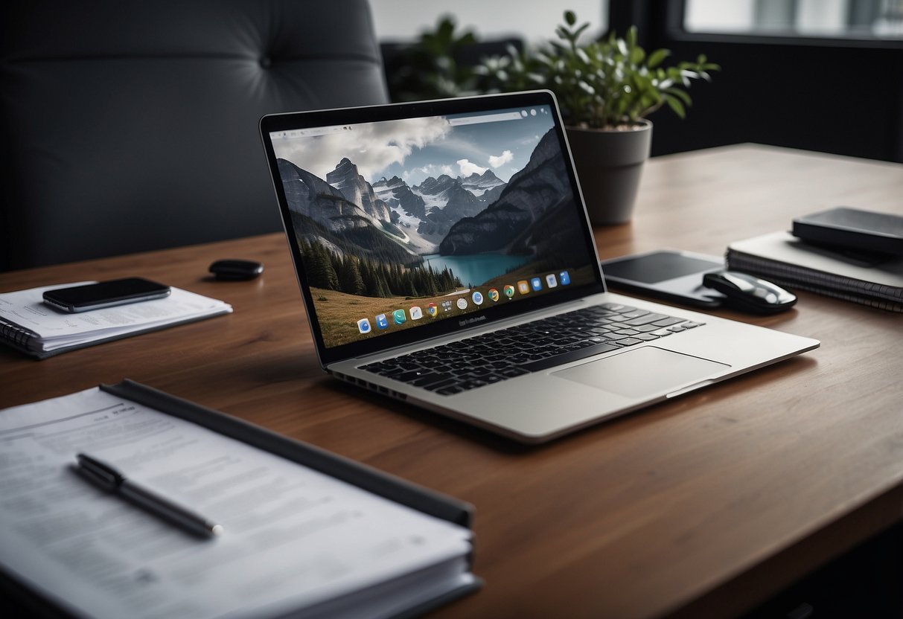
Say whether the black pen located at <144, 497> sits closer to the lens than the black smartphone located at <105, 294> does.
yep

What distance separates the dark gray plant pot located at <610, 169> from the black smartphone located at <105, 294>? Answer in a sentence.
My estimate is 2.0 ft.

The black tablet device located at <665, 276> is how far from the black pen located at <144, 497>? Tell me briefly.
Roughly 2.1 ft.

